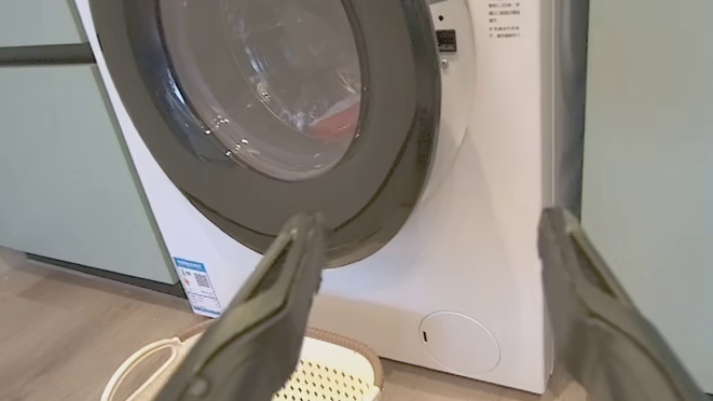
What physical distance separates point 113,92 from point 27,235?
537 millimetres

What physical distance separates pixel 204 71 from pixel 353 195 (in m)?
0.267

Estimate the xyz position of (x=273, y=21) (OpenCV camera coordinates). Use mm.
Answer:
(-97, -209, 612)

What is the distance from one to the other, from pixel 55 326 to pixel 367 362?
0.748 m

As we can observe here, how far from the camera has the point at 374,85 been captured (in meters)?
0.533

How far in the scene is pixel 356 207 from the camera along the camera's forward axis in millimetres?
612

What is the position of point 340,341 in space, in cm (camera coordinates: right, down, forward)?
(-1.7, 17.0, 67.0)

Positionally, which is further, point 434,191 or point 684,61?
point 434,191

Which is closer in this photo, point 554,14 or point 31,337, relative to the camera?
point 554,14

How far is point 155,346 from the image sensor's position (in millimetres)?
701

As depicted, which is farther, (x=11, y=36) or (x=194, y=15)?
(x=11, y=36)

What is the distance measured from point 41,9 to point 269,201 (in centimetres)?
43.5

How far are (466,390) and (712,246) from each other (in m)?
0.398

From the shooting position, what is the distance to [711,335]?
0.535 metres

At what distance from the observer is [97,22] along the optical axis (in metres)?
0.677

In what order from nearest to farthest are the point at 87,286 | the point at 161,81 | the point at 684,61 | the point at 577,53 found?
the point at 684,61, the point at 577,53, the point at 161,81, the point at 87,286

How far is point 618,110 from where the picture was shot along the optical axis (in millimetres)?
456

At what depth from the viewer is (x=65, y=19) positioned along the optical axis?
0.750 meters

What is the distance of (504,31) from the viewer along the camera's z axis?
460mm

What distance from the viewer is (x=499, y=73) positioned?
48.3 cm

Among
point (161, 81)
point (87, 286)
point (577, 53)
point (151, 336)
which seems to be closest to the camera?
point (577, 53)

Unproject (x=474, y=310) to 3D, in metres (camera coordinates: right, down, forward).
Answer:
(0.148, 0.139, 0.665)

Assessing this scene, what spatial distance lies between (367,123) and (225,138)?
236mm
